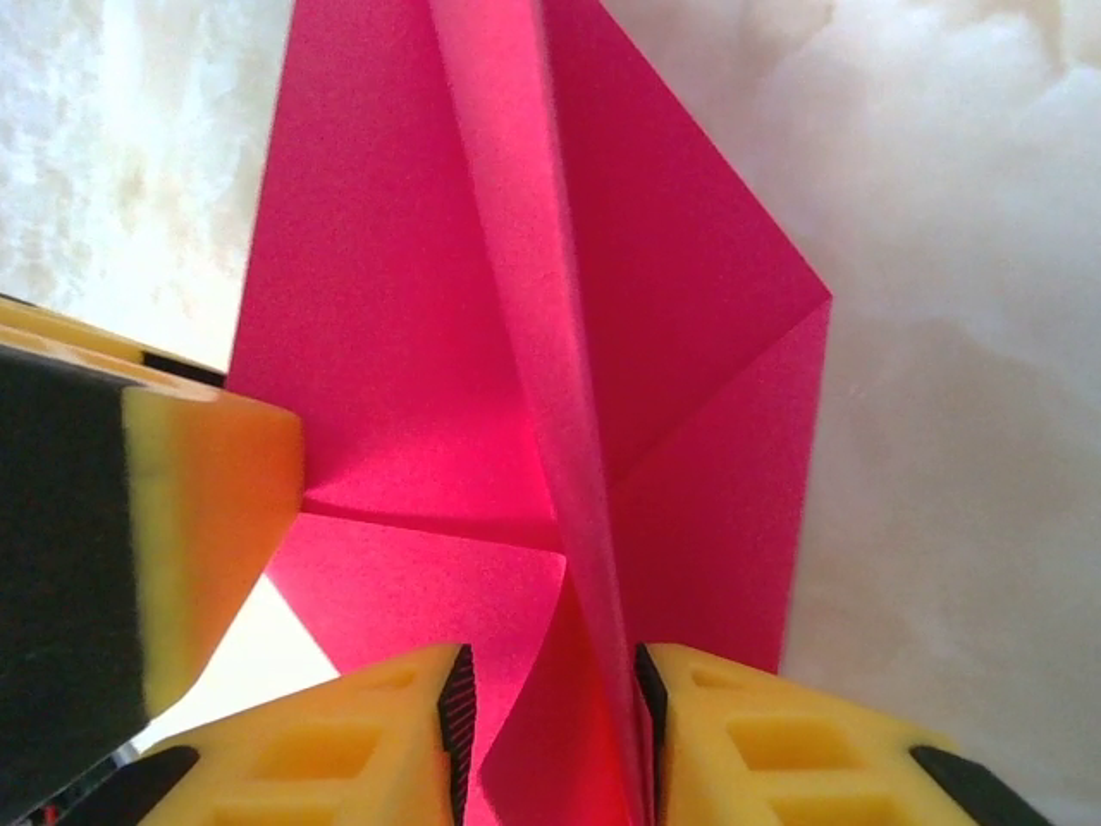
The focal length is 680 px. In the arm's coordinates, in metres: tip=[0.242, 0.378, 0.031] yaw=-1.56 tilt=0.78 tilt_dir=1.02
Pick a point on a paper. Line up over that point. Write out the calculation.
Paper: pixel (537, 327)
Where the gripper would land: (636, 632)
Offset right in the picture ≈ -0.005 m
Offset up in the picture ≈ 0.048 m
Picture right, in the arm's axes = (cos(yaw), sin(yaw)) = (cos(-1.56), sin(-1.56)) = (0.011, -1.000)
Picture up, in the arm's axes = (-sin(yaw), cos(yaw)) = (1.000, 0.011)
Move = offset right * picture right + offset up * picture up = -0.005 * (0.011, -1.000) + 0.048 * (1.000, 0.011) = (0.048, 0.006) m
New position = tip + move = (0.242, 0.378) + (0.048, 0.006) = (0.290, 0.384) m
Length of the move = sqrt(0.048^2 + 0.006^2) = 0.048 m
Lined up to begin with (within 0.02 m)? 0.048 >= 0.02, so no
